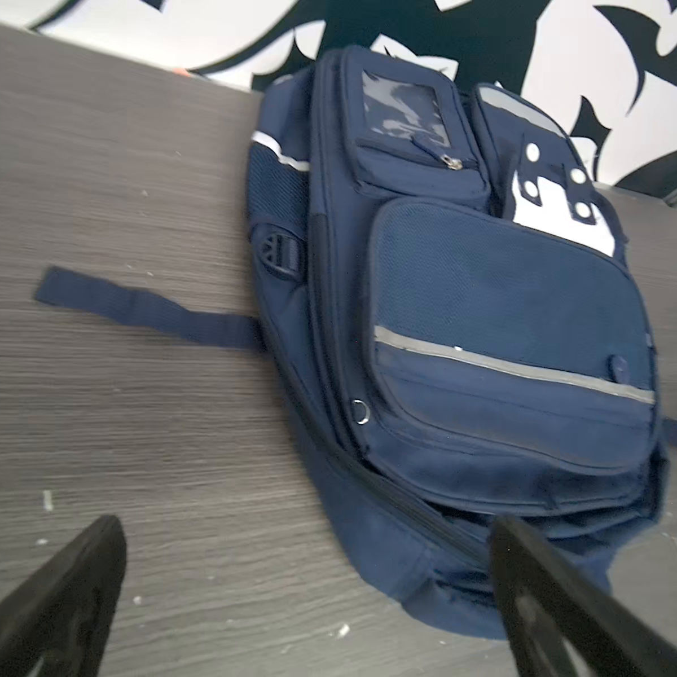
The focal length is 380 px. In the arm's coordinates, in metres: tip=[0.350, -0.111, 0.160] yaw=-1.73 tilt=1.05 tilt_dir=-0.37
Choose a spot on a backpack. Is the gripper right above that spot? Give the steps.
Backpack: pixel (479, 322)
Going straight down, the gripper lands at: (212, 559)
Gap right in the picture ≈ 0.144 m
Gap up in the picture ≈ 0.123 m
Picture right, in the arm's axes = (cos(yaw), sin(yaw)) = (cos(-1.73), sin(-1.73)) = (-0.159, -0.987)
Picture up, in the arm's axes = (-sin(yaw), cos(yaw)) = (0.987, -0.159)
Move = gap right × picture right + gap up × picture up = 0.144 × (-0.159, -0.987) + 0.123 × (0.987, -0.159) = (0.099, -0.162) m
Goal = tip + move = (0.350, -0.111) + (0.099, -0.162) = (0.449, -0.273) m
Distance to move = √(0.099² + (-0.162)²) = 0.190 m
Lined up (within 0.02 m)? 0.190 ≥ 0.02, so no
